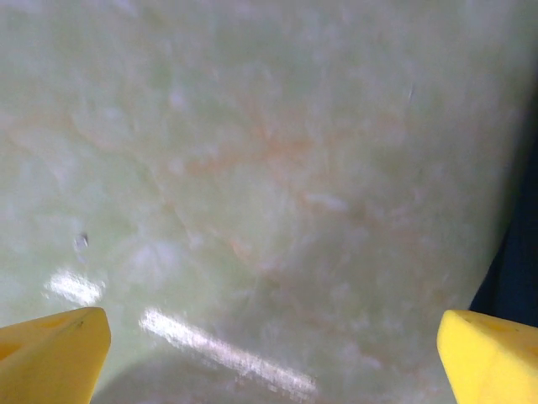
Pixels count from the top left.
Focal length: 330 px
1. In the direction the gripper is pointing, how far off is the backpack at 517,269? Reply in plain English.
Only counting the approach direction, the backpack at 517,269 is forward of the fingertip plane by 0.108 m.
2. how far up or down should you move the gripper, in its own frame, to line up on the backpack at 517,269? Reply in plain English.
The gripper's vertical error to the backpack at 517,269, expressed in its own frame, is 0.078 m down.
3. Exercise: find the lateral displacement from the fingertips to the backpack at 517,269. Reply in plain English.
The horizontal offset in the image from the tool tip to the backpack at 517,269 is 0.167 m to the right.
